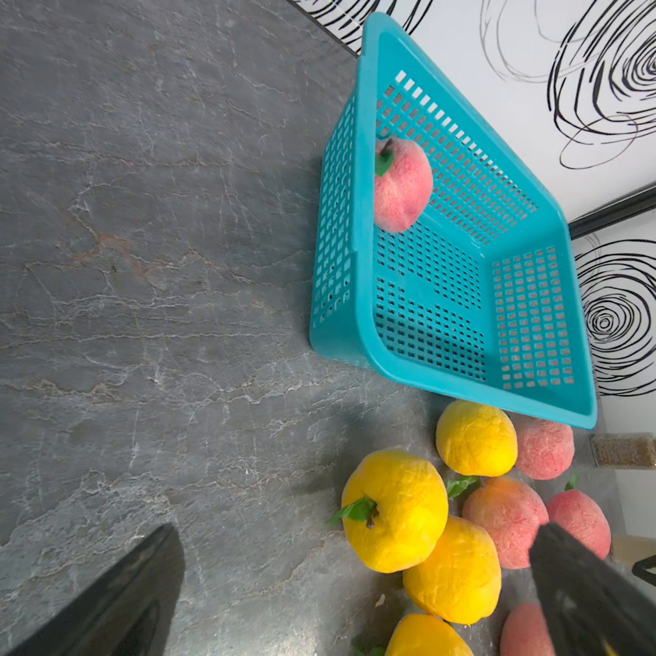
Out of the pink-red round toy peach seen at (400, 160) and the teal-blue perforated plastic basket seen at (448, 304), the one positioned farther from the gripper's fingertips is the teal-blue perforated plastic basket.
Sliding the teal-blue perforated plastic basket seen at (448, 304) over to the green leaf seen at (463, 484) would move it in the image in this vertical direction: down.
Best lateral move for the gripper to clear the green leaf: left.
